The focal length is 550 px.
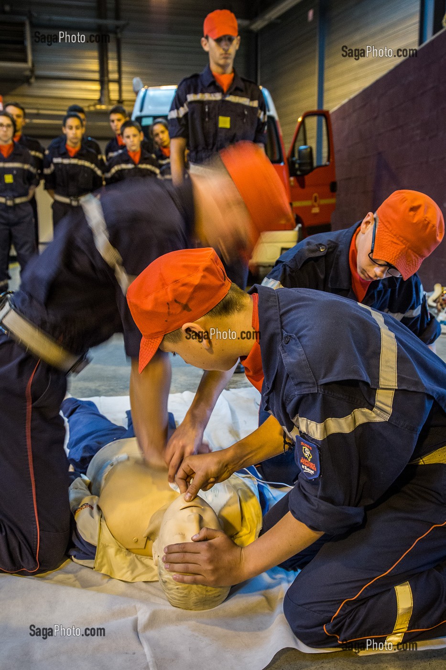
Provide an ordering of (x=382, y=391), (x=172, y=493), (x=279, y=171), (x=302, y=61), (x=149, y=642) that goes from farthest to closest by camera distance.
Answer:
1. (x=302, y=61)
2. (x=279, y=171)
3. (x=172, y=493)
4. (x=149, y=642)
5. (x=382, y=391)

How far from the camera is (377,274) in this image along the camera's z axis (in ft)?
6.69

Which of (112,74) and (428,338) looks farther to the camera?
(112,74)

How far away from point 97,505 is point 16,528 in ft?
0.91

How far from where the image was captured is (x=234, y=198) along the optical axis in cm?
169

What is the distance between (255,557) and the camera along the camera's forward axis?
4.91 ft

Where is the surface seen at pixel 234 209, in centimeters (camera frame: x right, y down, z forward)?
(4, -38, 169)

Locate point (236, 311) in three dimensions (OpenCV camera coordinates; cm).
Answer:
(3, -6, 138)

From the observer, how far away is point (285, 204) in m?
1.80

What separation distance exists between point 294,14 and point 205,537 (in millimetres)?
12594

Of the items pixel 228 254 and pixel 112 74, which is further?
pixel 112 74

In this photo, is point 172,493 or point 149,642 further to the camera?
point 172,493

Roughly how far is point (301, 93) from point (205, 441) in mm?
11035

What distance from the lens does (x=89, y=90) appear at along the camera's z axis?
12664 millimetres

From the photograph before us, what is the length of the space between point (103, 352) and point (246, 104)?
7.55 ft

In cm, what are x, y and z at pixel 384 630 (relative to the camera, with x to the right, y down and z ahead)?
(45, 83, 155)

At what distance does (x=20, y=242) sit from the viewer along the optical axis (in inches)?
243

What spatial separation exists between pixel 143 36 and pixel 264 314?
531 inches

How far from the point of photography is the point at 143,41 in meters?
12.8

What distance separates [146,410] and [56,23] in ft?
42.7

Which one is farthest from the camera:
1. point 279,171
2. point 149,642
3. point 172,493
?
point 279,171

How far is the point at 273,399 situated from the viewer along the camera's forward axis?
4.69ft

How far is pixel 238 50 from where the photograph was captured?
1363 centimetres
